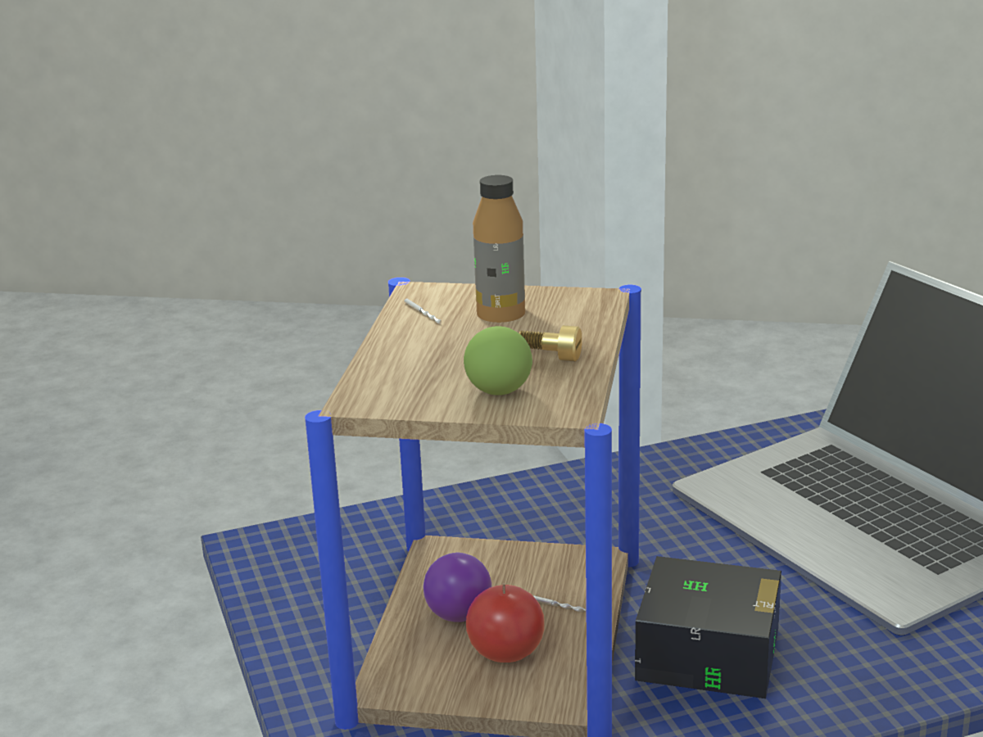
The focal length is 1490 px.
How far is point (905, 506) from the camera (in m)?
1.624
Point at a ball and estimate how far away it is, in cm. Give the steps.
Pixel: (455, 585)
Endpoints: (433, 611), (475, 558)
Size in the image = sqrt((475 - 433)**2 + (611 - 558)**2) = 68 px
Actual size ~ 6.4 cm
Distance from the camera = focal length * actual size / size in the image = 1490 * 6.4 / 68 = 140.2 cm
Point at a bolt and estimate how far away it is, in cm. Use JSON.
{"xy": [557, 341], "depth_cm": 128.2}
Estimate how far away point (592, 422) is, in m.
1.185
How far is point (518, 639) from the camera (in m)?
1.352
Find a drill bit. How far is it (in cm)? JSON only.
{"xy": [557, 603], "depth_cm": 146.3}
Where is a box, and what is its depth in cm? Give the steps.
Pixel: (708, 626)
Endpoints: (636, 616), (777, 635)
Size in the image = sqrt((777 - 636)**2 + (635 - 616)**2) = 142 px
Actual size ~ 12.7 cm
Distance from the camera = focal length * actual size / size in the image = 1490 * 12.7 / 142 = 133.3 cm
